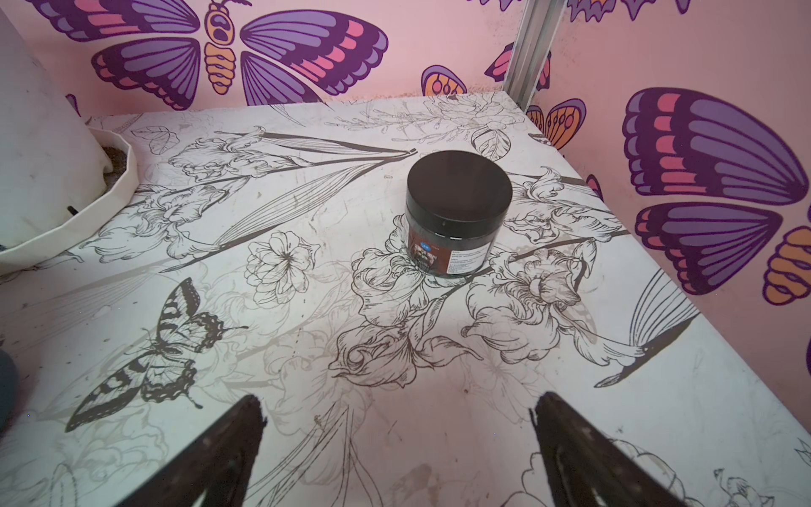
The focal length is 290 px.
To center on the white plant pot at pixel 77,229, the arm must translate left.
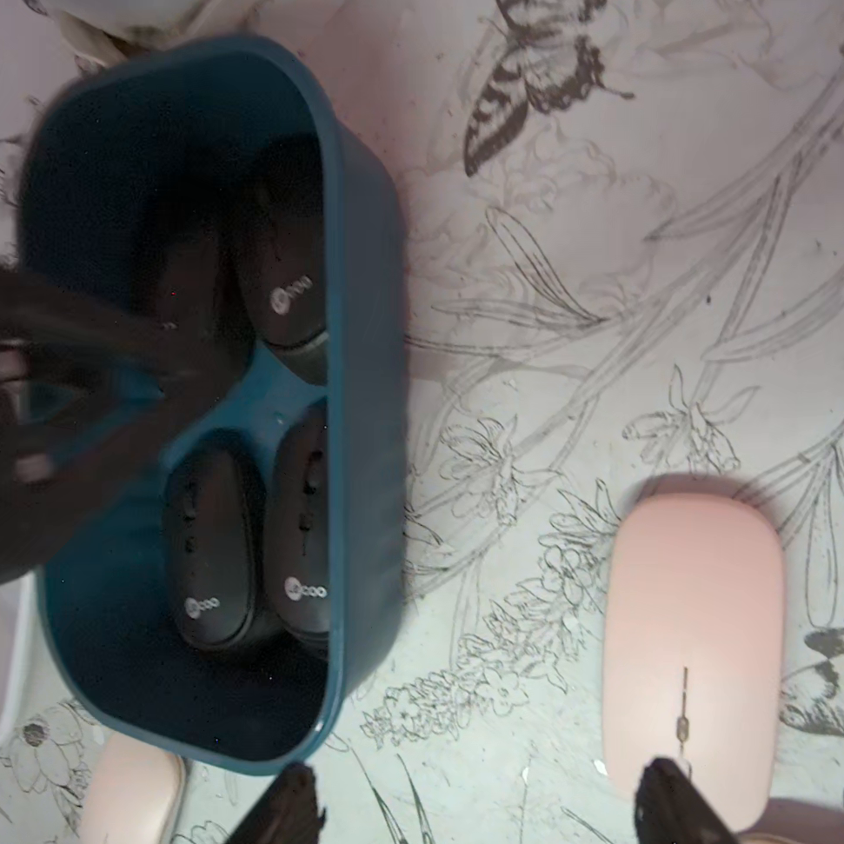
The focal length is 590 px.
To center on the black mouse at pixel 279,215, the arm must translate left.
